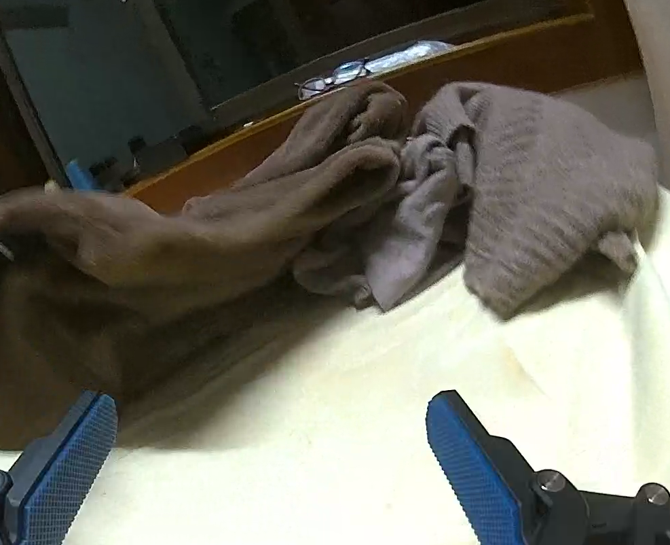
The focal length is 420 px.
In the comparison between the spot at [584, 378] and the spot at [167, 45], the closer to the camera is the spot at [584, 378].
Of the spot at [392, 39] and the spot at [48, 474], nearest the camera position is the spot at [48, 474].
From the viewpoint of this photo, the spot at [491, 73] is 526 millimetres away.
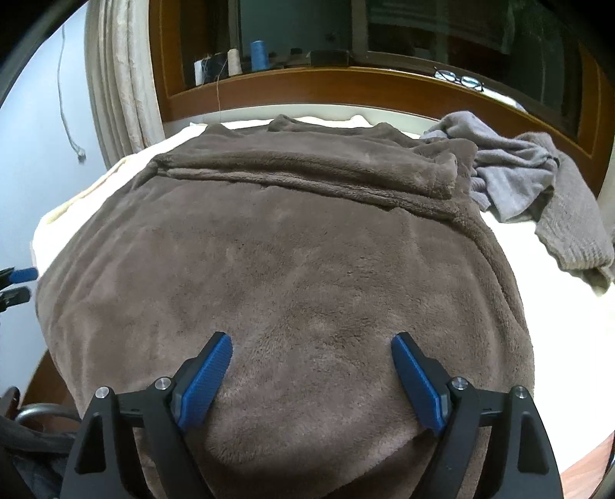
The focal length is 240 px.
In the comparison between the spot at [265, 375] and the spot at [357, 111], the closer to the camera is the spot at [265, 375].
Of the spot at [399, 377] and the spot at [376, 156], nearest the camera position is the spot at [399, 377].
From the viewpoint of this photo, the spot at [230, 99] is 577 millimetres away.
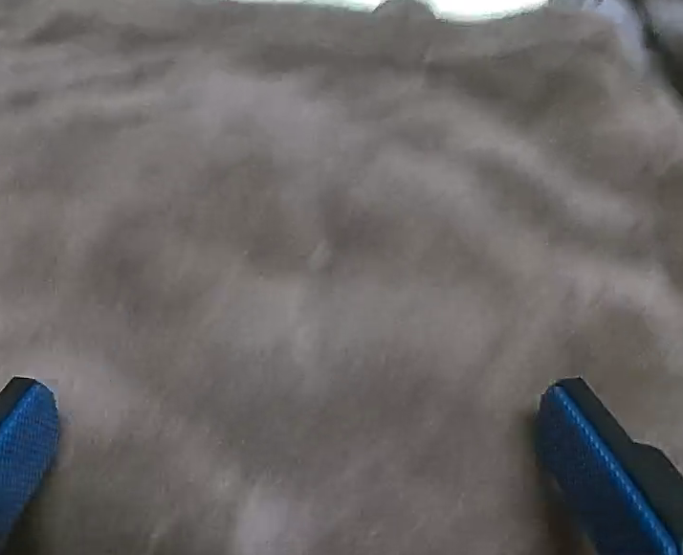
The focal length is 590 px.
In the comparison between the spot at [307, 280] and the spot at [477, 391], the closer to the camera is the spot at [477, 391].
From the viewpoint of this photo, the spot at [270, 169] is 178 millimetres away.
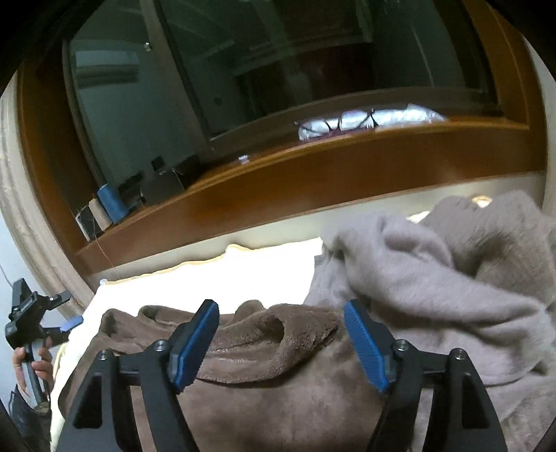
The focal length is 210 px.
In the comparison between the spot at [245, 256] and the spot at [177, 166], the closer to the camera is the spot at [177, 166].
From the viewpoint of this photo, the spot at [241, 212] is 369 millimetres away.
